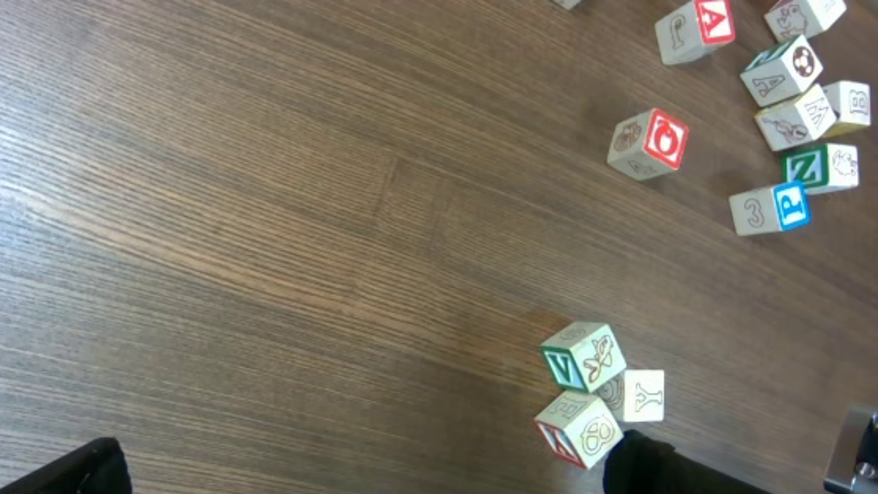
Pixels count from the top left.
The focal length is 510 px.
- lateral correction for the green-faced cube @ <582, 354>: right
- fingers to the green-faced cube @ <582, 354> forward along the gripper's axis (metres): 0.167
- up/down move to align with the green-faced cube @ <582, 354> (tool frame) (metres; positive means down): 0.087
